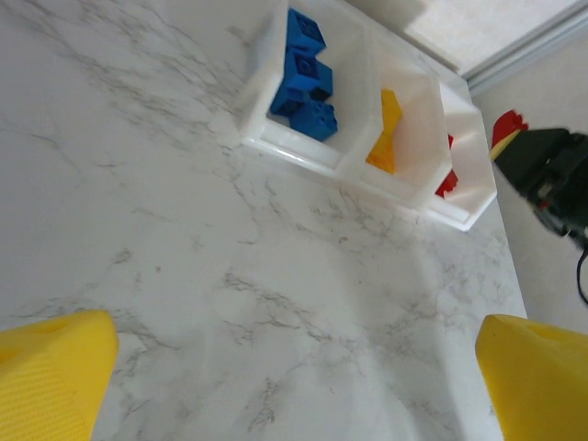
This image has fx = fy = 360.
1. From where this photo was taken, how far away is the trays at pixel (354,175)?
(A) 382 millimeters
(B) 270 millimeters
(A) 382 millimeters
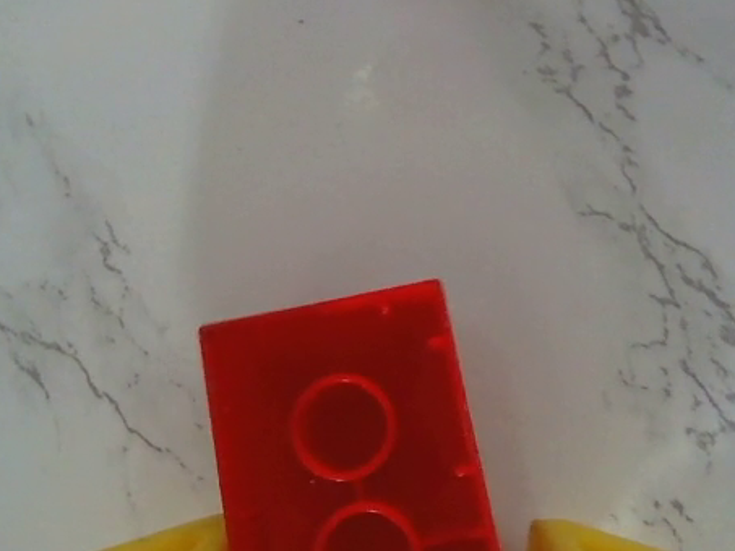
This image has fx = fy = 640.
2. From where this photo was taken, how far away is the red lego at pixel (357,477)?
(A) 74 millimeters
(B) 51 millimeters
(A) 74 millimeters
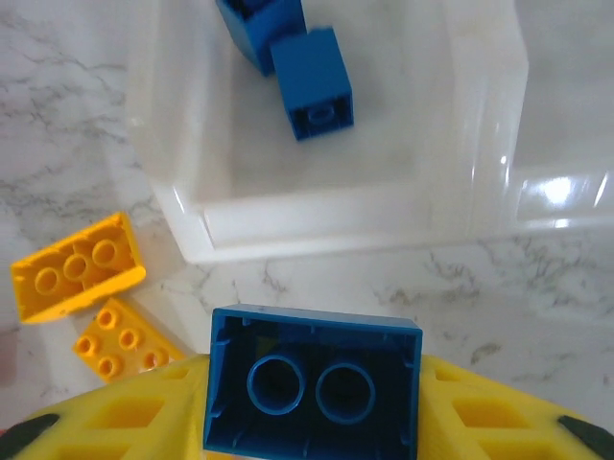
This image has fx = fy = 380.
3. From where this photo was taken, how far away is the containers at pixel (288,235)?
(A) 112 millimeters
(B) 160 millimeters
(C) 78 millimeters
(B) 160 millimeters
